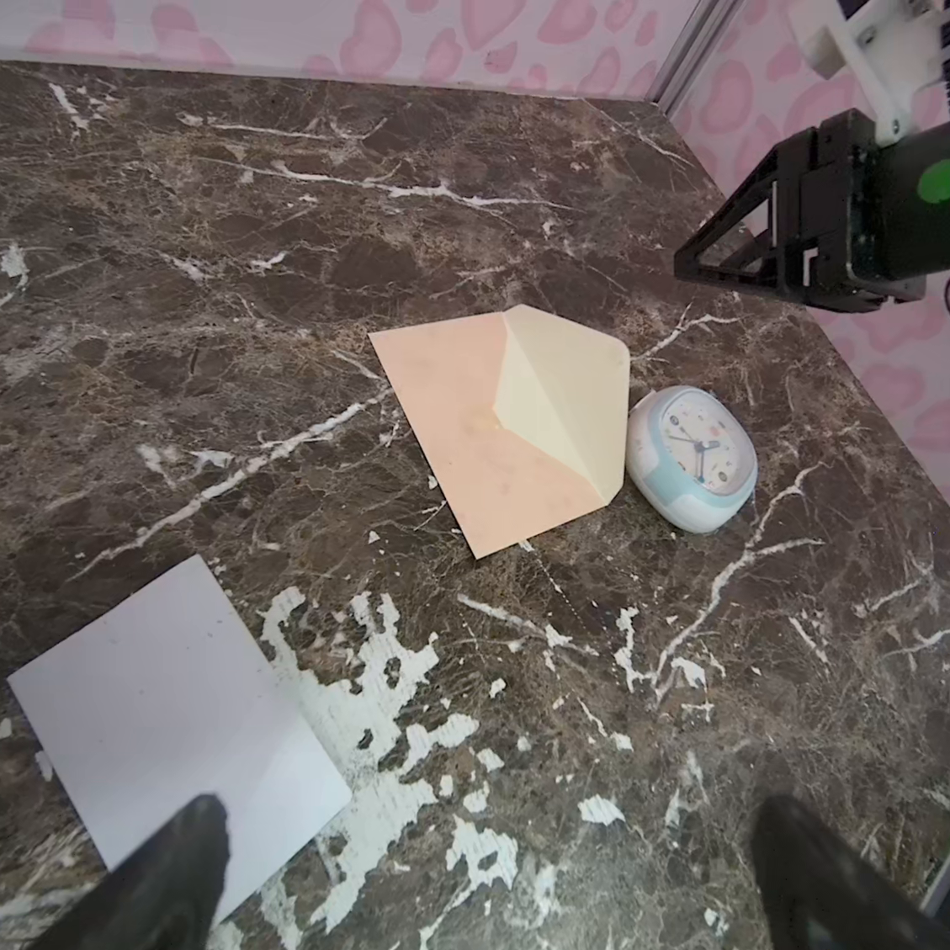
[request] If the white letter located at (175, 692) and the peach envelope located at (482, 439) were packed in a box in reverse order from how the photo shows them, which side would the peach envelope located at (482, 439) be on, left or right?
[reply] Left.
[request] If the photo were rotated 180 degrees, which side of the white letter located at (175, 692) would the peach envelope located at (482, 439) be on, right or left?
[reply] Left.
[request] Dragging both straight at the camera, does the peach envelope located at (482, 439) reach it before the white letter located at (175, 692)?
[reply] No.
